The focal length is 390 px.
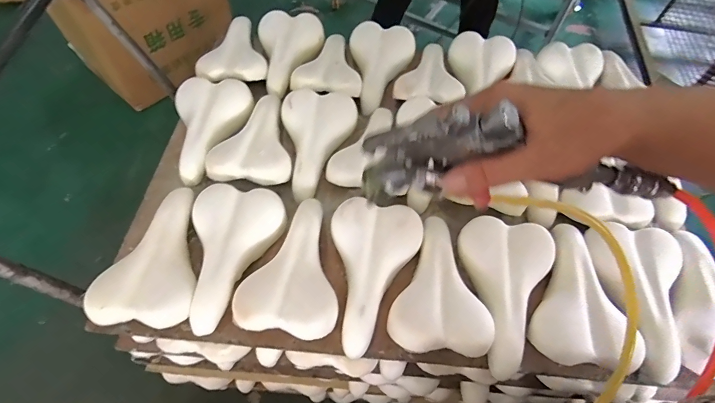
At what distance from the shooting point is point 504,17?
1.587 m

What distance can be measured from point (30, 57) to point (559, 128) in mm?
2030

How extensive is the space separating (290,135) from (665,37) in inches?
81.18

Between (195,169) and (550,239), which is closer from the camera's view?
(550,239)

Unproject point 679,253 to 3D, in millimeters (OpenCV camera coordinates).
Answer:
(537, 87, 645)

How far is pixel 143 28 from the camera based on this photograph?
1.464 metres

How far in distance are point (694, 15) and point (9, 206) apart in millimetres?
3167

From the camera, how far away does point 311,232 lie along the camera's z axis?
0.672m

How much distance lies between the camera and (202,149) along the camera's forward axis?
0.761m

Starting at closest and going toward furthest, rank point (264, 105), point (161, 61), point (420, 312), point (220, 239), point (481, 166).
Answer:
1. point (481, 166)
2. point (420, 312)
3. point (220, 239)
4. point (264, 105)
5. point (161, 61)

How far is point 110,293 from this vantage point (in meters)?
0.576

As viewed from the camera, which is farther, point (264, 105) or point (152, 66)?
point (152, 66)

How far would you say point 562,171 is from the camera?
9.05 inches

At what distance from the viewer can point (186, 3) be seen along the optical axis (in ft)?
4.970

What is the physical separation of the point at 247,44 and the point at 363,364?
2.408 feet

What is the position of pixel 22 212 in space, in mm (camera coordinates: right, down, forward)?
(-1408, 44, 1628)

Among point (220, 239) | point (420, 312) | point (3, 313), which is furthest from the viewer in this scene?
point (3, 313)

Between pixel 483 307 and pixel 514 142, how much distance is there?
0.458 m

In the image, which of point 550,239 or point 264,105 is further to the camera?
point 264,105

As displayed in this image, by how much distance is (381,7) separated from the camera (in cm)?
152.0

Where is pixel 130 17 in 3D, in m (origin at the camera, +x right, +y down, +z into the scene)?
(-0.831, -0.673, 1.415)

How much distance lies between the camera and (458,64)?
0.916m

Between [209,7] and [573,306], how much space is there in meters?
1.658
